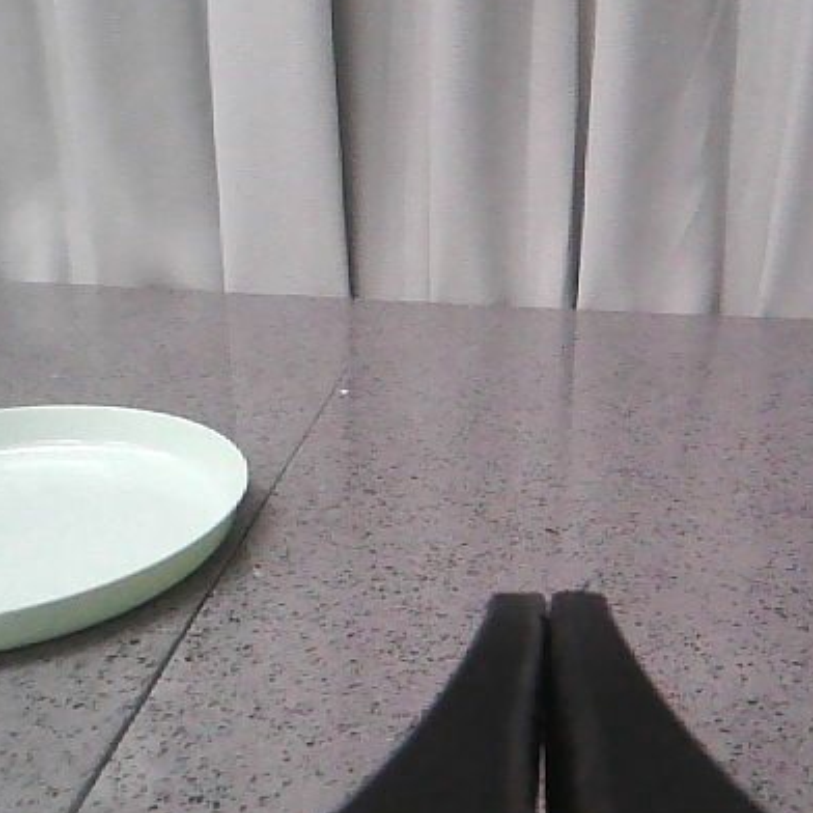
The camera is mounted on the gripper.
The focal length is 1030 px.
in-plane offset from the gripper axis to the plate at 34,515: Left 20 cm, then down 11 cm.
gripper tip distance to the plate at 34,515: 35 cm.
